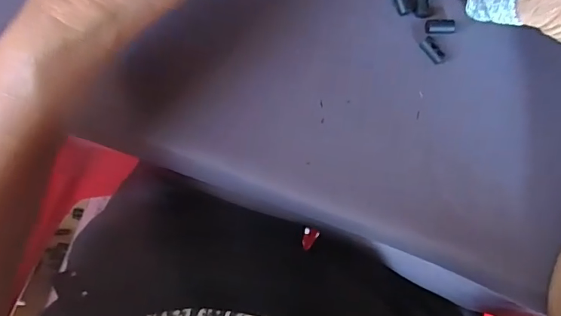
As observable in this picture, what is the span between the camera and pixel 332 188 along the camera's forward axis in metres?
0.296

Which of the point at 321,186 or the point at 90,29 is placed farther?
the point at 321,186

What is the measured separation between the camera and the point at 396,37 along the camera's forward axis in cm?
30.8

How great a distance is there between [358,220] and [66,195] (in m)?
0.199

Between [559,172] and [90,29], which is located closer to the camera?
[90,29]

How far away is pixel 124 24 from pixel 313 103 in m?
0.125

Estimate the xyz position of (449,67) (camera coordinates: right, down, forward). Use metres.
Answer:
(0.115, -0.061, 0.307)

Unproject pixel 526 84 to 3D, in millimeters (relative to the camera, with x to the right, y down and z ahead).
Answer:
(170, -50, 307)

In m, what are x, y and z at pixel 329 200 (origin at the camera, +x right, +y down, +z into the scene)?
(0.033, 0.029, 0.297)

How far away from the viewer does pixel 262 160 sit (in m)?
0.293

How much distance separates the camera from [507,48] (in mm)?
308

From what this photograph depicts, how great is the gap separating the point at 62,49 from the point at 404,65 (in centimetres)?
20.1

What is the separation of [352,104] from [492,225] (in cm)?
12.8

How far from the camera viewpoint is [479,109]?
1.005 feet

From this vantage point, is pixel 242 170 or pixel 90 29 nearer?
pixel 90 29

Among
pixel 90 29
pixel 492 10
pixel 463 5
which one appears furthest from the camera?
pixel 463 5

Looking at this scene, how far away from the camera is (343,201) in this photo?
0.973 ft

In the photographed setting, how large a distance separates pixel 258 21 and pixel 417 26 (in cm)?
10.6

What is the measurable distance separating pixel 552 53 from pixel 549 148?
0.214 ft

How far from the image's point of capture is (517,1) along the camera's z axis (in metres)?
0.262

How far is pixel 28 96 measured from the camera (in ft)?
0.722

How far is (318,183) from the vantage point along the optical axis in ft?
0.970

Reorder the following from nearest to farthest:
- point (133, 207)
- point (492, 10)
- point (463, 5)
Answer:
1. point (492, 10)
2. point (463, 5)
3. point (133, 207)
